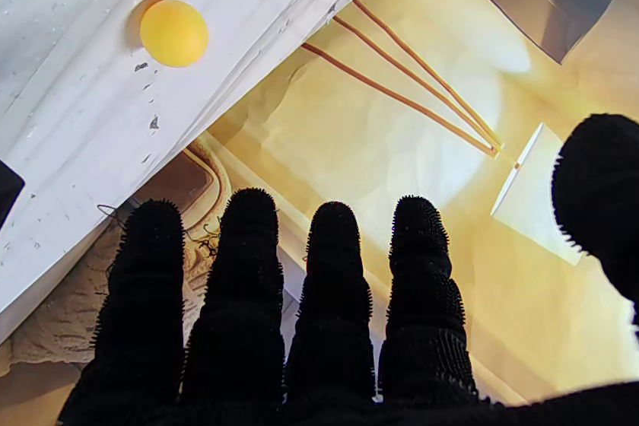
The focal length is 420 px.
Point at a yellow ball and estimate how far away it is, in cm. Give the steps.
Location: (175, 35)
Endpoints: (152, 55), (196, 10)
Apparent size = sqrt((196 - 152)^2 + (55 - 10)^2) = 63 px
True size: about 3.8 cm
Distance = focal length * true size / apparent size = 420 * 3.8 / 63 = 25.3 cm
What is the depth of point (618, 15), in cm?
97.3
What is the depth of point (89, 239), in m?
0.500
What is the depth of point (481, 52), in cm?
79.7
